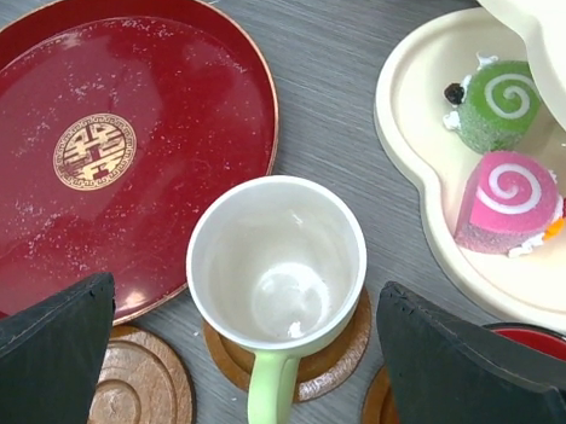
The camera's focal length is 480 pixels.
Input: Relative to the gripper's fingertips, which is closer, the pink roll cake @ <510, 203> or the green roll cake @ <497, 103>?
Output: pink roll cake
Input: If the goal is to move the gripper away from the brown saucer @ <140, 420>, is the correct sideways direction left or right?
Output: right
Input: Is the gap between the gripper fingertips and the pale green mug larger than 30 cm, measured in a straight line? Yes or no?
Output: No.
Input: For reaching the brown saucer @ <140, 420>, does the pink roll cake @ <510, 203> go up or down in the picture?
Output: down
